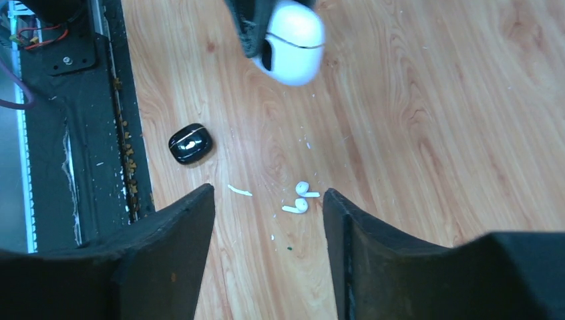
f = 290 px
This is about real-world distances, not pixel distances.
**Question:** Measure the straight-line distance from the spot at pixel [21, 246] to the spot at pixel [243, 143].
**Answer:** Roughly 30.6 cm

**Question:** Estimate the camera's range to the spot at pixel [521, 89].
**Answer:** Roughly 39.2 cm

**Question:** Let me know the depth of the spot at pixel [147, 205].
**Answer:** Roughly 37.4 cm

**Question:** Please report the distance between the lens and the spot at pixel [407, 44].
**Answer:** Roughly 40.5 cm

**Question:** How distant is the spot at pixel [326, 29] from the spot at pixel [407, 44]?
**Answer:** Roughly 11.6 cm

